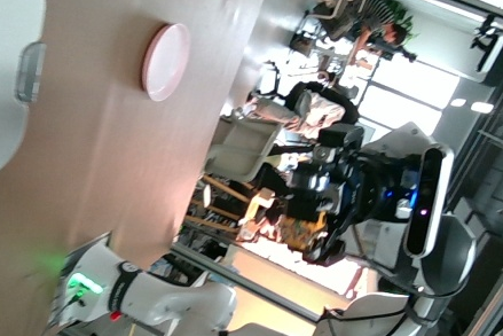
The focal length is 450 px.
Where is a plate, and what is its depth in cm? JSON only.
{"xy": [166, 55], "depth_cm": 102.6}
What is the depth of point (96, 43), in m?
0.792
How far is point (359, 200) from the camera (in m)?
0.478
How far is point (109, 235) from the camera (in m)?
1.217
